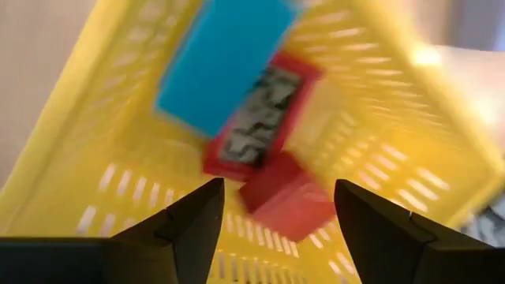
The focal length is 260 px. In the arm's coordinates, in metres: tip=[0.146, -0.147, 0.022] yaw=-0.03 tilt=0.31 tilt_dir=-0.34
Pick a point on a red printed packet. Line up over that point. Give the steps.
Red printed packet: pixel (260, 118)
Going straight down, the gripper lands at: (257, 157)
Gap right in the picture ≈ 0.000 m
Gap up in the picture ≈ 0.021 m
Picture right, in the arm's axes = (cos(yaw), sin(yaw)) = (cos(-0.03), sin(-0.03)) = (1.000, -0.030)
Picture up, in the arm's axes = (-sin(yaw), cos(yaw)) = (0.030, 1.000)
Move = gap right * picture right + gap up * picture up = 0.000 * (1.000, -0.030) + 0.021 * (0.030, 1.000) = (0.001, 0.021) m
Goal = tip + move = (0.146, -0.147) + (0.001, 0.021) = (0.147, -0.126) m
Distance to move = sqrt(0.001^2 + 0.021^2) = 0.021 m
Lined up before moving (within 0.02 m)? 0.021 >= 0.02, so no
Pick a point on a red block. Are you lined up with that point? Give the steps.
Red block: pixel (288, 197)
Going straight down, the gripper lands at: (257, 157)
Gap right in the picture ≈ 0.012 m
Gap up in the picture ≈ -0.019 m
Picture right, in the arm's axes = (cos(yaw), sin(yaw)) = (cos(-0.03), sin(-0.03)) = (1.000, -0.030)
Picture up, in the arm's axes = (-sin(yaw), cos(yaw)) = (0.030, 1.000)
Move = gap right * picture right + gap up * picture up = 0.012 * (1.000, -0.030) + (-0.019) * (0.030, 1.000) = (0.011, -0.019) m
Goal = tip + move = (0.146, -0.147) + (0.011, -0.019) = (0.157, -0.166) m
Distance to move = sqrt(0.011^2 + (-0.019)^2) = 0.022 m
Lined up (within 0.02 m)? 0.022 >= 0.02, so no
